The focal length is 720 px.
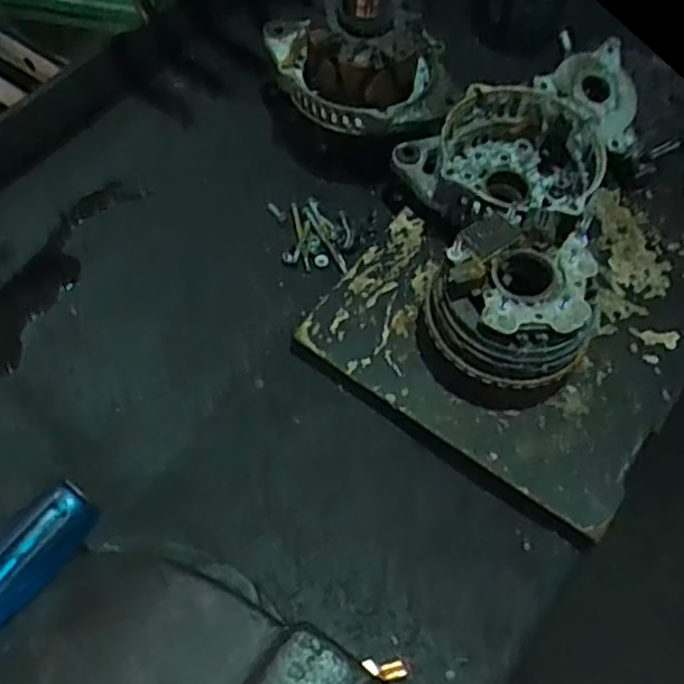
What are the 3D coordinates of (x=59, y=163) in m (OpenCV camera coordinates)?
(-0.269, -0.171, 0.688)

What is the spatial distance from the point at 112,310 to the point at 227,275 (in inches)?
4.02

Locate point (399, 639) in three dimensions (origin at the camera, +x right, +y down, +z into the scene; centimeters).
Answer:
(3.9, 20.2, 48.9)

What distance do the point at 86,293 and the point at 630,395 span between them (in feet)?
1.515

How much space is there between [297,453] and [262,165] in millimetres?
301

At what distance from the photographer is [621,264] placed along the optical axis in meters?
0.633

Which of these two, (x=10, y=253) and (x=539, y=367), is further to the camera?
(x=10, y=253)

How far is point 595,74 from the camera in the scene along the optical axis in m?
0.639

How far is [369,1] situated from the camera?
0.578m

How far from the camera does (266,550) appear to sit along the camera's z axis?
0.516 metres

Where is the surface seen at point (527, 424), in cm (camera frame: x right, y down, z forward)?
(14.2, 6.3, 55.4)

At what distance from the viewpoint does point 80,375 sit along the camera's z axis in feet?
1.913

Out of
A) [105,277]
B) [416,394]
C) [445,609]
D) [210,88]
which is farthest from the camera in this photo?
[210,88]

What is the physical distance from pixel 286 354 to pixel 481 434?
17.1 cm

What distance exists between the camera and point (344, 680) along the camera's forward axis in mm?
226

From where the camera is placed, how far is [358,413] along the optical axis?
57.3cm

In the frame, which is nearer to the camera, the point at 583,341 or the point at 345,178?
the point at 583,341

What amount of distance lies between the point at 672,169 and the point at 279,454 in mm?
450

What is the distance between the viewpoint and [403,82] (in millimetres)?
627

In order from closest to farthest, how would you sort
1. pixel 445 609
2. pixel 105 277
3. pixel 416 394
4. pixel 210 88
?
pixel 445 609, pixel 416 394, pixel 105 277, pixel 210 88

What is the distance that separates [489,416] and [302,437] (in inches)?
5.74

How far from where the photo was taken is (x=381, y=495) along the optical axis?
538 millimetres

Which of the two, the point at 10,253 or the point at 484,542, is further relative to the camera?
the point at 10,253
